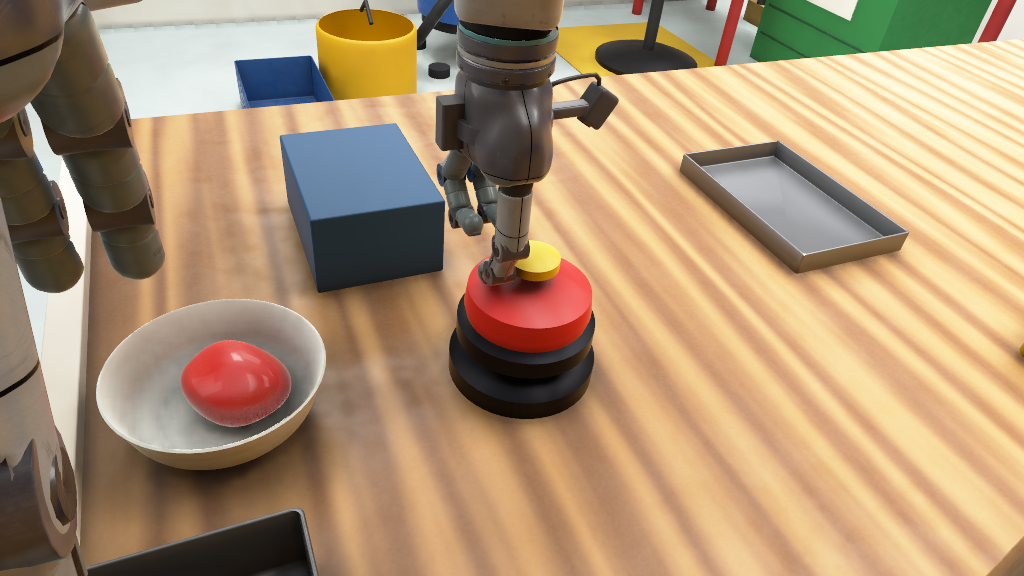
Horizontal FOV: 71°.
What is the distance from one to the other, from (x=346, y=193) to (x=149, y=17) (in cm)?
345.4

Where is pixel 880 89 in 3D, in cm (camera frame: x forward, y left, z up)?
(116.8, -60.3, 32.5)

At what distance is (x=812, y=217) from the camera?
0.825 metres

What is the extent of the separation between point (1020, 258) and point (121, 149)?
909 mm

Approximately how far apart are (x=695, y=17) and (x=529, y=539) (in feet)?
14.406

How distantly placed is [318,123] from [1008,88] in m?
1.149

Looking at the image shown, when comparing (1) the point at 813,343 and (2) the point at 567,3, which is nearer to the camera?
(1) the point at 813,343

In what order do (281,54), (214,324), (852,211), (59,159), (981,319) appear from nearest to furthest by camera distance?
1. (214,324)
2. (981,319)
3. (852,211)
4. (59,159)
5. (281,54)

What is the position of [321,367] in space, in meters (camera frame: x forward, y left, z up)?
(0.510, 0.136, -0.057)

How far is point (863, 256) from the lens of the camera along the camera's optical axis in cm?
76.7

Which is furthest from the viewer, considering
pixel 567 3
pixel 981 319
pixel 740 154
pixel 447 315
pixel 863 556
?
pixel 567 3

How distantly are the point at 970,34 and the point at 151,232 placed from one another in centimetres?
399.3

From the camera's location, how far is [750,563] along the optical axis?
1.554 feet

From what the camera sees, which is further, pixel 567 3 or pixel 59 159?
pixel 567 3

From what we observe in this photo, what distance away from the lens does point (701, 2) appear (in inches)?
180.25

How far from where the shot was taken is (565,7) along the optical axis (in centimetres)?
425.9

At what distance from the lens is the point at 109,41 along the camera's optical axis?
3.290 meters

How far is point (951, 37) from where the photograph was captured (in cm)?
327.5

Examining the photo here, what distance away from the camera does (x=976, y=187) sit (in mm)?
925

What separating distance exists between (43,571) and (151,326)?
47.9cm

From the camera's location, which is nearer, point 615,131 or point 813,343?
point 813,343

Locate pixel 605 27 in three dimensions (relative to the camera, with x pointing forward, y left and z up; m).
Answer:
(4.013, -0.525, 1.463)

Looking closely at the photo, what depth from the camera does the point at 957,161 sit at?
98.1cm
